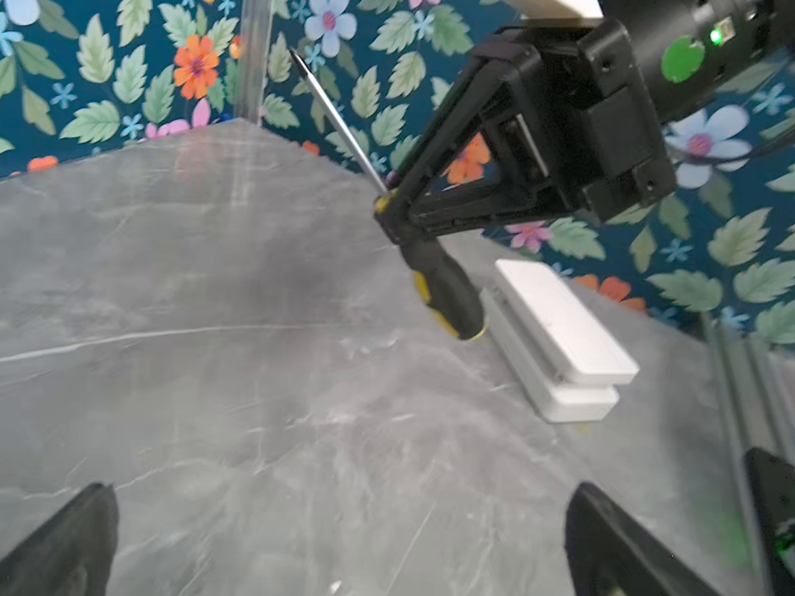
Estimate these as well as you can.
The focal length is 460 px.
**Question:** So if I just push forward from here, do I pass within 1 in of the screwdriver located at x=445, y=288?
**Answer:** No

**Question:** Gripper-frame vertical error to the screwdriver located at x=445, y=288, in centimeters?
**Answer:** 2.2 down

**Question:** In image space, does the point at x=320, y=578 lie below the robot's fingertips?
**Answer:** Yes

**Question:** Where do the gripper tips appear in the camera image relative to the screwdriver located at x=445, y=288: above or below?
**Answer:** Below

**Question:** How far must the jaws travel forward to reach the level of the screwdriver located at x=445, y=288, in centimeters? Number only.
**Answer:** 11.8

